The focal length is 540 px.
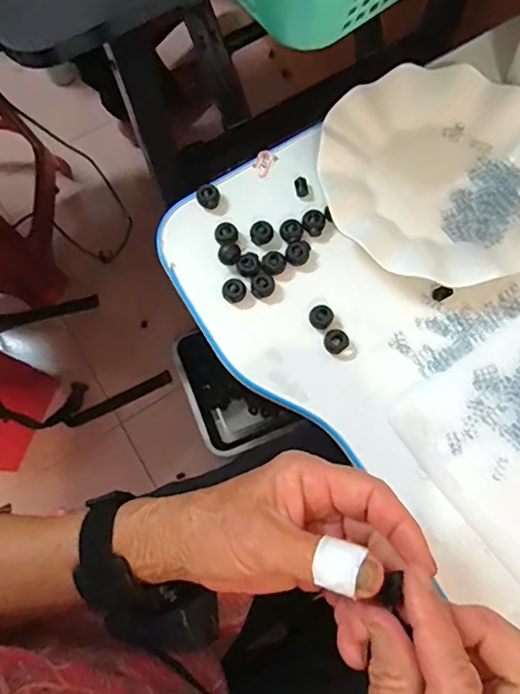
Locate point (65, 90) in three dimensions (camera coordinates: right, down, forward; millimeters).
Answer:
(-432, -570, 1202)

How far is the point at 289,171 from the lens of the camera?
0.43 metres

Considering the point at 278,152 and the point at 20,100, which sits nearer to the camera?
the point at 278,152

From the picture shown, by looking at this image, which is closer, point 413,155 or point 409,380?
point 409,380

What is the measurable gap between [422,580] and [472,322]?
0.22 metres

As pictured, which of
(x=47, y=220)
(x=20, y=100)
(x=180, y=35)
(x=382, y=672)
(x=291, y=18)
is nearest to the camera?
(x=382, y=672)

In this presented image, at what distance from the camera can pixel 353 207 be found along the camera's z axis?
15.80 inches

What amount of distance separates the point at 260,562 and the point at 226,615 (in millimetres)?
232

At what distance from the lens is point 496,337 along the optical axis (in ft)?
1.28

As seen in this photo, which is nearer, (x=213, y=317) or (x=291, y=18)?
(x=291, y=18)

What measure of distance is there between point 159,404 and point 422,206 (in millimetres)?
747

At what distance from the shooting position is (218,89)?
0.56m

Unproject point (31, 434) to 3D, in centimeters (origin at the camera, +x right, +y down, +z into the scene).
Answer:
(-42.3, 16.3, 100.2)

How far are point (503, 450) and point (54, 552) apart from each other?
0.29 m

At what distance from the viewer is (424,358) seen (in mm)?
392

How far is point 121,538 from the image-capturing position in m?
0.30

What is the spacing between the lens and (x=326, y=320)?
0.39 metres

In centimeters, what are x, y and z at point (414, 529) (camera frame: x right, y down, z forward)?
(7.5, 8.8, 26.2)

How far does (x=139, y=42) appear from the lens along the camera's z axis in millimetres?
481

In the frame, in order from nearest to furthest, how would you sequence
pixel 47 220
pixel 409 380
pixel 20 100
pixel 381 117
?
pixel 409 380
pixel 381 117
pixel 47 220
pixel 20 100

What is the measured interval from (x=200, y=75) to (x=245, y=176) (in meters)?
0.18

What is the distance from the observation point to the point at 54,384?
106.9 centimetres

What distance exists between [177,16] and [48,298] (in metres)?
0.73
